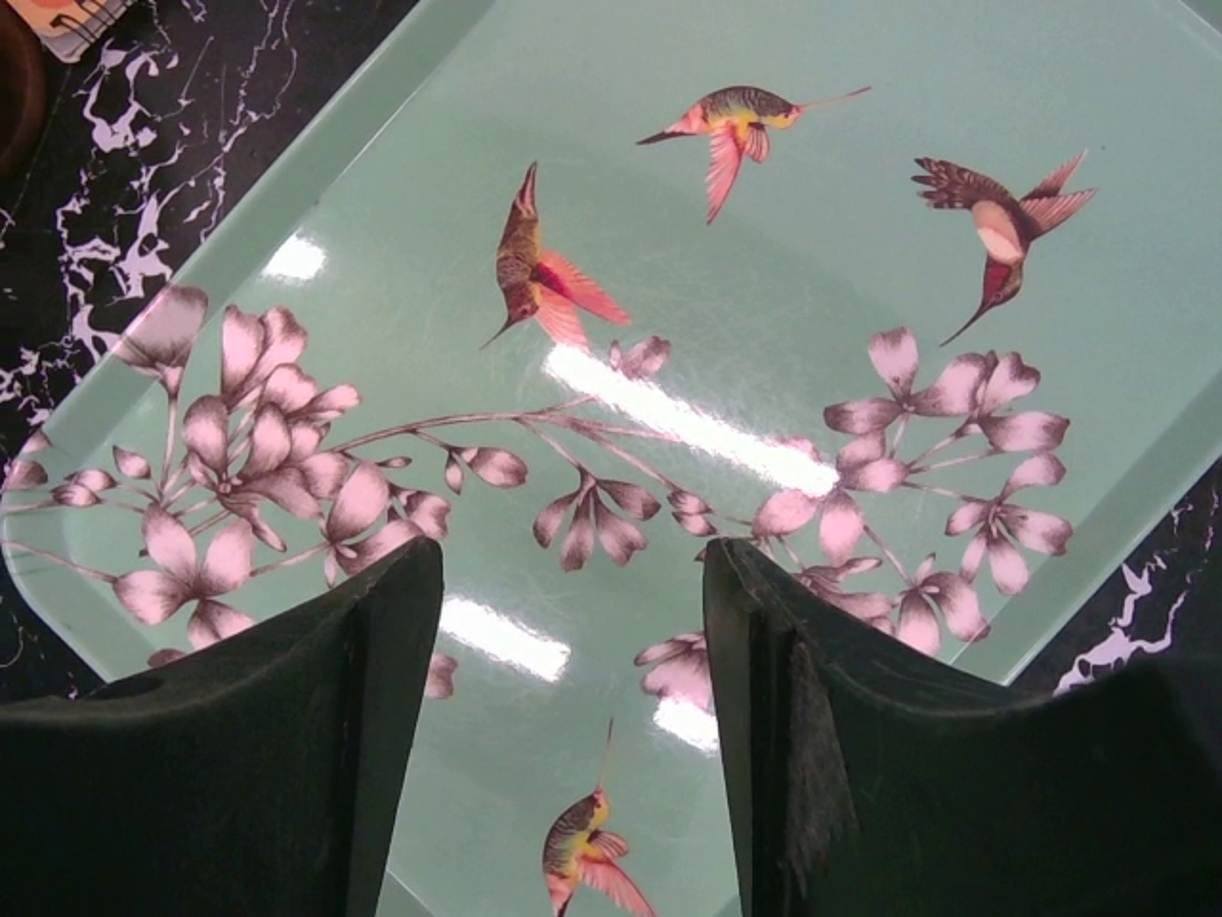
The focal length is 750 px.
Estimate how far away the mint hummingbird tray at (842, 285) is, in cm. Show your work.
Real size: about 30.7 cm
Opposite edges: (354, 79), (1015, 672)
Size in pixels = sqrt((1015 - 354)^2 + (672 - 79)^2) = 888 px
Depth = focal length * real size / size in pixels = 750 * 30.7 / 888 = 25.9 cm
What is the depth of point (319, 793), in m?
0.08
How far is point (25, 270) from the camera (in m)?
0.29
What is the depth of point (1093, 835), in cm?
4.1
